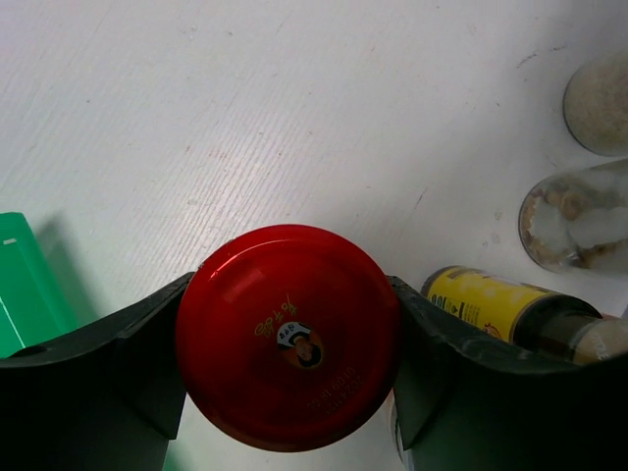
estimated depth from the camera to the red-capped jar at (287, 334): 10.9 centimetres
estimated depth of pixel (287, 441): 10.6 centimetres
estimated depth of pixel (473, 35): 24.6 centimetres
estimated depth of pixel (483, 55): 24.6 centimetres
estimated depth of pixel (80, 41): 23.6 centimetres
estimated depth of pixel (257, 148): 24.1 centimetres
